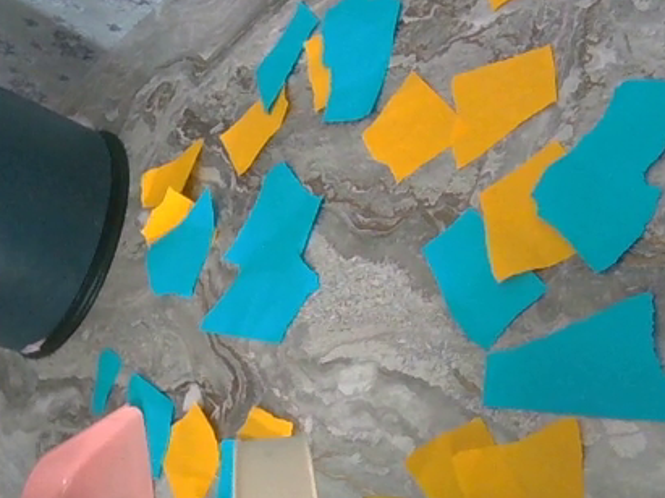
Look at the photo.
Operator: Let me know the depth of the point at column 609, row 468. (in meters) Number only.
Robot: 0.219
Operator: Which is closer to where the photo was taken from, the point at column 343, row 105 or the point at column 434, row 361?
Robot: point at column 434, row 361
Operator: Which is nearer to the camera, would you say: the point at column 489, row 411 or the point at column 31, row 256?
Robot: point at column 489, row 411
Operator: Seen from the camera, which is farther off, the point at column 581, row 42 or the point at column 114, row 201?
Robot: point at column 114, row 201
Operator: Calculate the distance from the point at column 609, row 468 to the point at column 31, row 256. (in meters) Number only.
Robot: 0.439
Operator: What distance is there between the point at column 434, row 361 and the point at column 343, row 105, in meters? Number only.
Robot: 0.172
